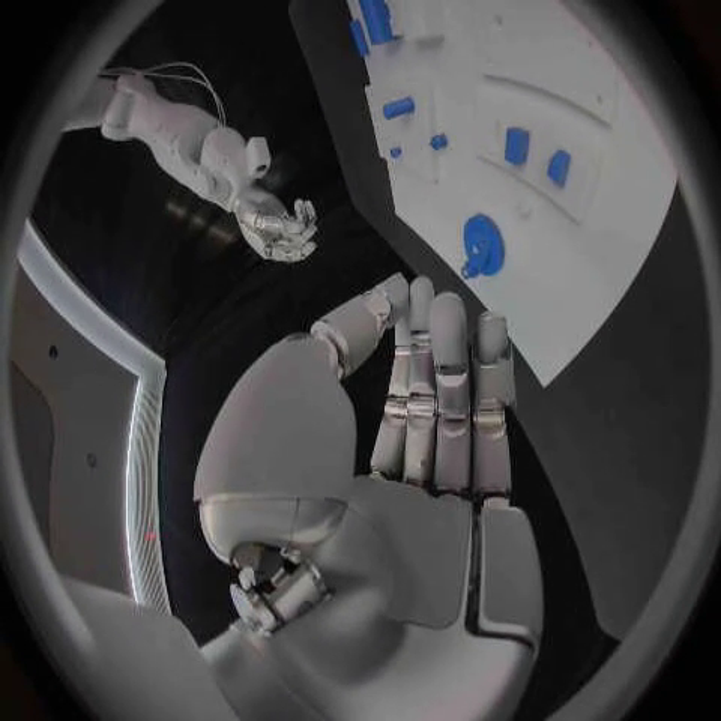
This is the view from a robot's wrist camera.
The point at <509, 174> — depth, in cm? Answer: Somewhere near 12.8cm.
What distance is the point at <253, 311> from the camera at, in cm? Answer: Depth: 106.1cm.
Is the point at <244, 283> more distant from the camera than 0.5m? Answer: yes
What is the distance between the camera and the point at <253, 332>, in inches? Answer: About 39.6in from the camera.
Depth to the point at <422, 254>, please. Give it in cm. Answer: Looks like 40.3cm.
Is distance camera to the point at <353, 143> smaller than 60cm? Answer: yes
